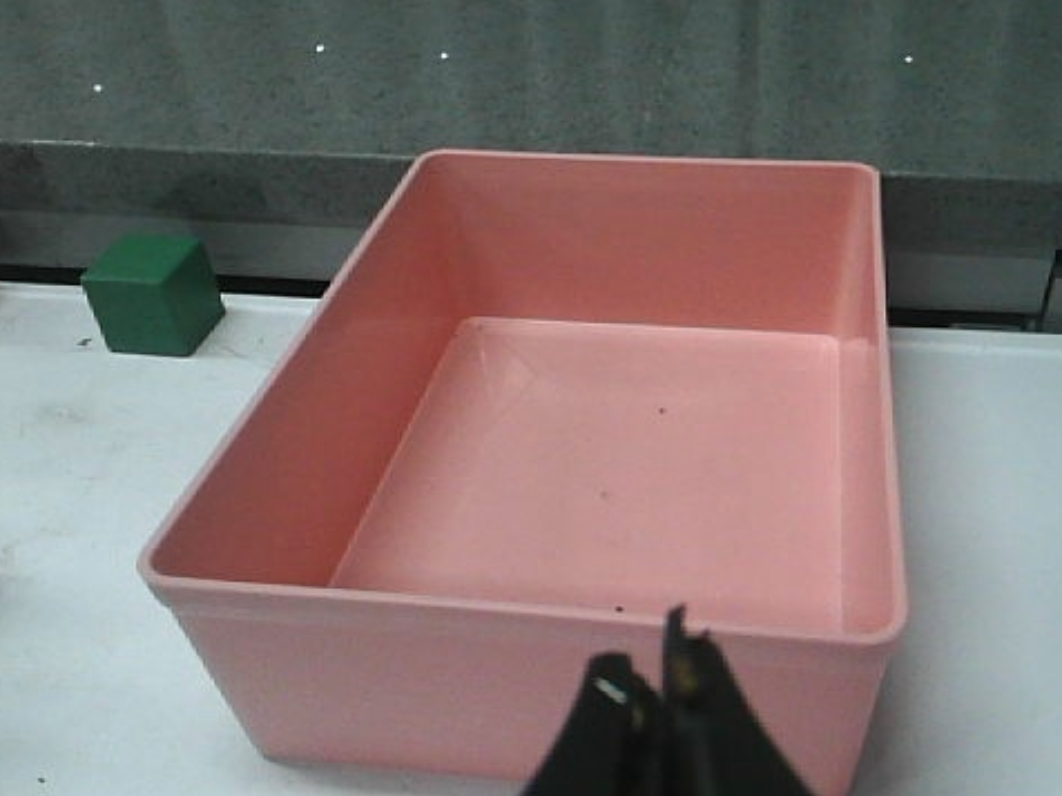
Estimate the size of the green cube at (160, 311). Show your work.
Actual span ≈ 7.2 cm
Endpoints: (132, 236), (177, 355)
Span in the image = √((177 − 132)² + (355 − 236)²) = 127 px
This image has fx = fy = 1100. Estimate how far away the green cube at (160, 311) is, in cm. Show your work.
Depth = focal length × actual span / span in the image = 1100 × 7.2 / 127 = 62.4 cm
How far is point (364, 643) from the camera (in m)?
0.35
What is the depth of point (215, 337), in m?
0.63
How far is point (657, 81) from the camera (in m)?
0.67
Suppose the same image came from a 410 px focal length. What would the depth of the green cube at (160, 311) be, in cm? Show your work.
Depth = focal length × actual span / span in the image = 410 × 7.2 / 127 = 23.2 cm
